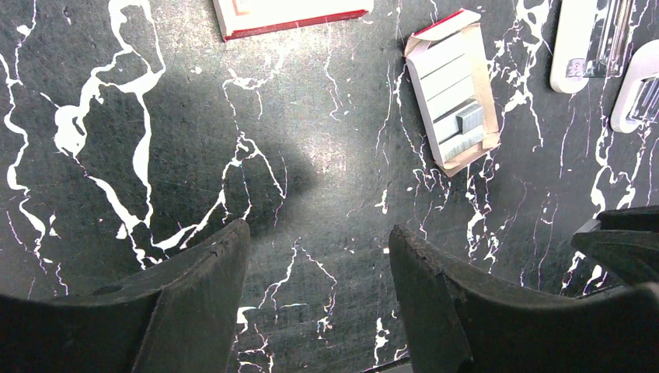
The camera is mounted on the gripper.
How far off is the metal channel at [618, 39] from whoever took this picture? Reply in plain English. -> The distance from the camera to the metal channel at [618, 39] comes out to 0.230m.
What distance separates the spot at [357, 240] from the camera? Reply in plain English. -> As far as I can tell, the spot at [357, 240] is 0.208m from the camera.
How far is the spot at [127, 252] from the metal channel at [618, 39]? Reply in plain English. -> The direct distance between the spot at [127, 252] and the metal channel at [618, 39] works out to 0.335m.
